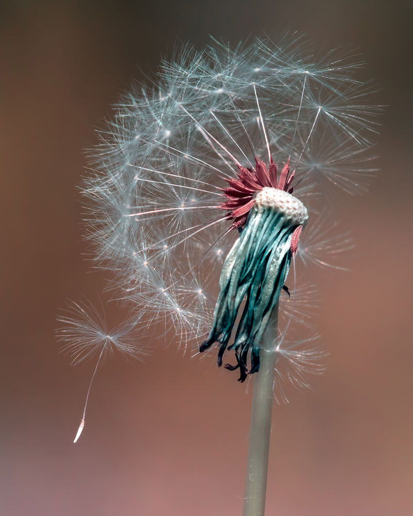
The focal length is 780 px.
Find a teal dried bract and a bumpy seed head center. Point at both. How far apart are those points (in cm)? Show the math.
Teal dried bract: at (255, 277), depth ≈ 10.0 cm
Bumpy seed head center: at (282, 205), depth ≈ 9.8 cm
Difference in the image plane ≈ 1.0 cm
Depth difference = 10.0 − 9.8 = 0.2 cm
Straight-line distance = √(difference in the image plane² + depth difference²) = √(1.0² + 0.2²) = 1.0 cm
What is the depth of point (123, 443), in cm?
14.8
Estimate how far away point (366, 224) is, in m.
0.140
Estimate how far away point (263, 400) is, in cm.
9.9
